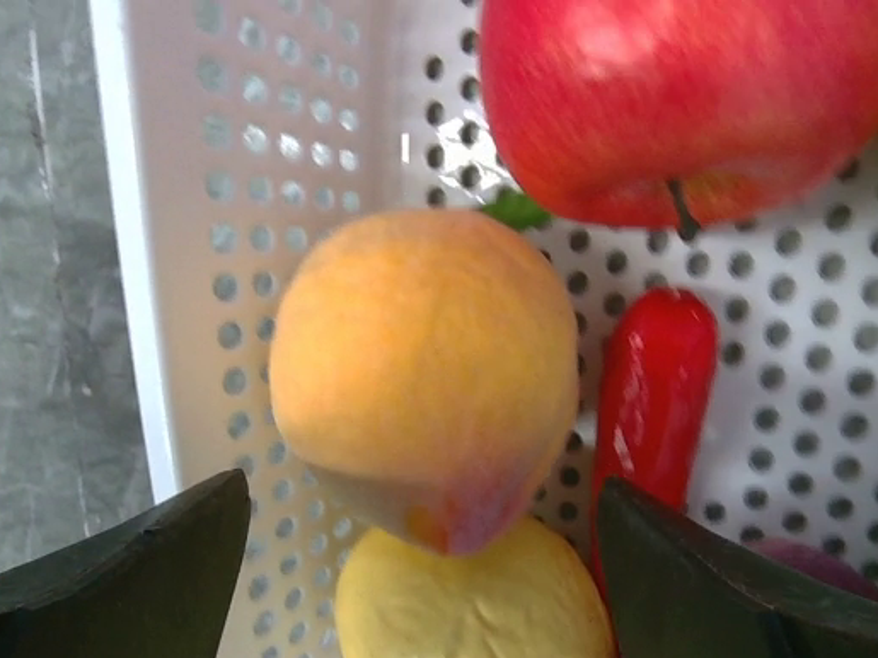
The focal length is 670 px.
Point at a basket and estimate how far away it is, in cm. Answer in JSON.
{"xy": [266, 120], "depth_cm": 16.4}
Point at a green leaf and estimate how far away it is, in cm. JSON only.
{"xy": [514, 208], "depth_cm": 18.1}
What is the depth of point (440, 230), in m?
0.144
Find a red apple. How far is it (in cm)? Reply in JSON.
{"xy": [684, 115], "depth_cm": 11.0}
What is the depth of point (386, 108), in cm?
19.4
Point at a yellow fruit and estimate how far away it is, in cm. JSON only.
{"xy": [425, 382], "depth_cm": 13.3}
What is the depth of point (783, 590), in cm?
8.2
